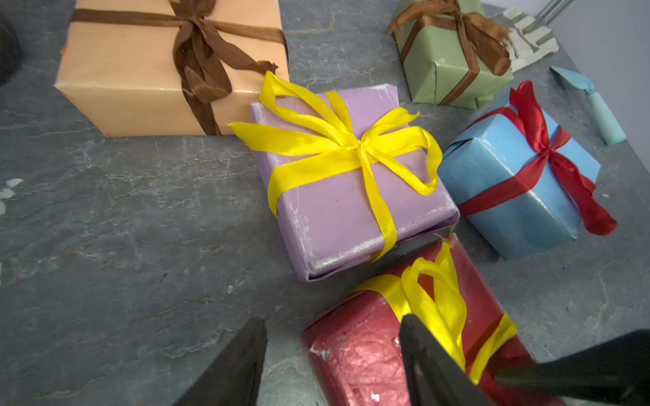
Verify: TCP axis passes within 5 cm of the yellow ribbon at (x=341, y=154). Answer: yes
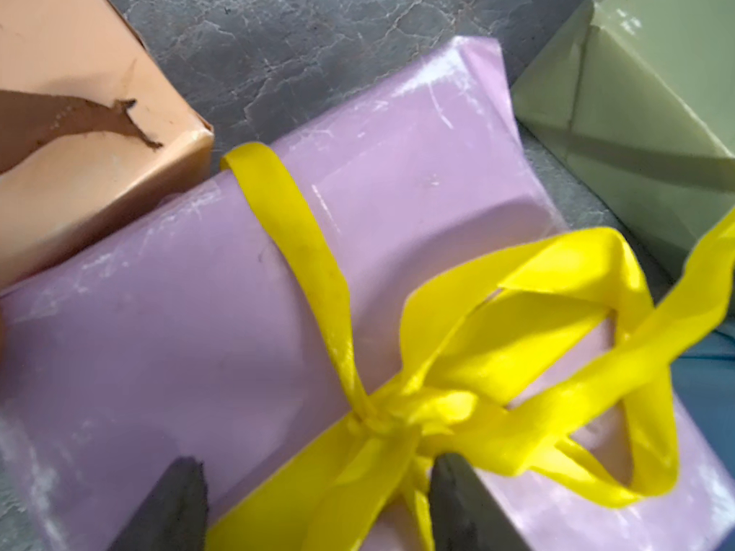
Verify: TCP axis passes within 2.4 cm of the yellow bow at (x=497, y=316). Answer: no
